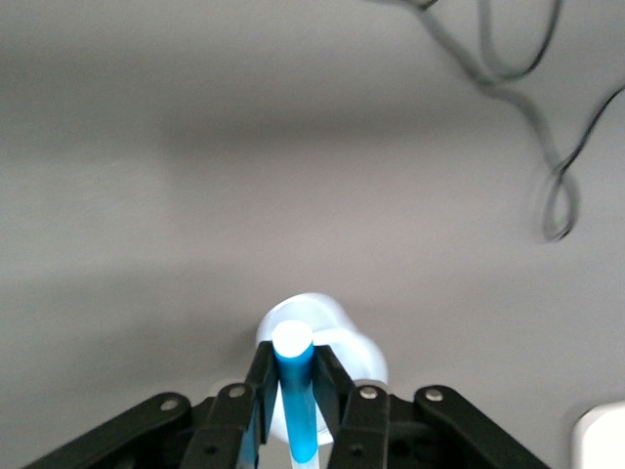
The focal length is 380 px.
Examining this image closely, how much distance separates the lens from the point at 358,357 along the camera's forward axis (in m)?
0.36

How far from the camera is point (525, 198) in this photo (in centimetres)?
40.9

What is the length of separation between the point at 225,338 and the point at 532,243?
0.34 m

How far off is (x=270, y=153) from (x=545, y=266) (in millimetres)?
327

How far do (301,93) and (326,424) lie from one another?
0.32 meters

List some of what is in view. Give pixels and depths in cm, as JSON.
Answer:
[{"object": "cup", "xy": [332, 328], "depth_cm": 36.7}, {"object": "marker", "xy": [296, 395], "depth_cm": 15.3}]

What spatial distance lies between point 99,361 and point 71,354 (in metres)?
0.02

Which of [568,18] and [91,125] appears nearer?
[91,125]

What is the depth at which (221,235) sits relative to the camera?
1.154ft

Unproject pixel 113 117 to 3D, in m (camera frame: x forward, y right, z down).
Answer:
(0.325, -0.175, -0.103)

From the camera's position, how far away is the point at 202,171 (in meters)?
0.34

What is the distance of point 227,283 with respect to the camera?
35.7cm

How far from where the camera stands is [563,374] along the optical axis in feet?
1.44

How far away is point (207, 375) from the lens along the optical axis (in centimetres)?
36.1

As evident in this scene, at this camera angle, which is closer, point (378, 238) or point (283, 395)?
point (283, 395)

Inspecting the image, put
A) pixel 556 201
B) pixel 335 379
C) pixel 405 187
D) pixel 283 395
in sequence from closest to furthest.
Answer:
pixel 335 379, pixel 283 395, pixel 405 187, pixel 556 201

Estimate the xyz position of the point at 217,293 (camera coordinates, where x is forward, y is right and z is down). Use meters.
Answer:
(0.356, -0.092, 0.054)

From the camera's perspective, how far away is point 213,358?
0.36m
